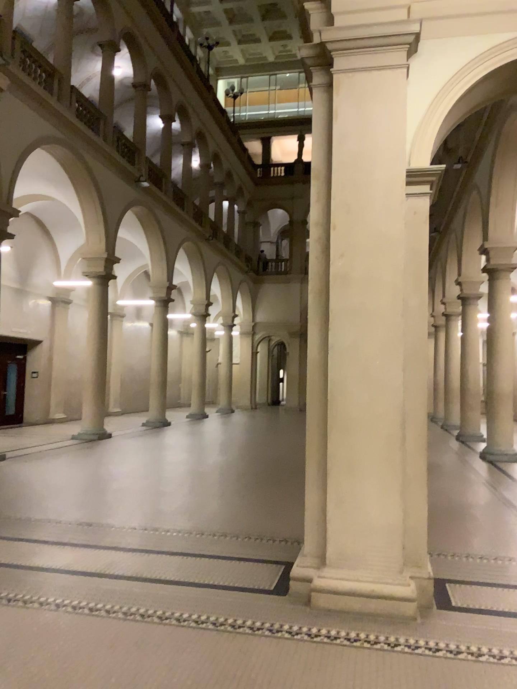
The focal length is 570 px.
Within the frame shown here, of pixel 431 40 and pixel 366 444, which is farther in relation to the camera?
pixel 431 40

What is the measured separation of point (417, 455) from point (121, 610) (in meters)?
2.31

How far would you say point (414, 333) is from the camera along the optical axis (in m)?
4.20

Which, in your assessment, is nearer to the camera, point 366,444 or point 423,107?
point 366,444

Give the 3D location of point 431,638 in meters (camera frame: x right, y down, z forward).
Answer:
(1.09, 1.89, 3.60)

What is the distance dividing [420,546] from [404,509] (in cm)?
29

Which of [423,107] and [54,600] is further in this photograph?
[423,107]

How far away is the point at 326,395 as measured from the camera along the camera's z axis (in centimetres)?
418

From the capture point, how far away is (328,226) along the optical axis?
4.29 m

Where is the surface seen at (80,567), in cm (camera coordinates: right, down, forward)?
(-144, 188, 467)

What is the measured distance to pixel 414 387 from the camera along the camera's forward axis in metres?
4.16

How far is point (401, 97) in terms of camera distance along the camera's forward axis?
13.9ft

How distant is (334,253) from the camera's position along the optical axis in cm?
425

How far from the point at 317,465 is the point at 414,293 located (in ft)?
4.74

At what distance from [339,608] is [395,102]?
3.64m

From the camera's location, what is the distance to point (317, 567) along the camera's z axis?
4.11 metres

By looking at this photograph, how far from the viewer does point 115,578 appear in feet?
14.7

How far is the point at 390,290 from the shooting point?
412 cm

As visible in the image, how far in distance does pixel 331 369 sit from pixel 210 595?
1.88m

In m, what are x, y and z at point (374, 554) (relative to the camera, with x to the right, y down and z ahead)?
(0.81, 1.51, 3.98)

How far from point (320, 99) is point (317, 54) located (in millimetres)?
345
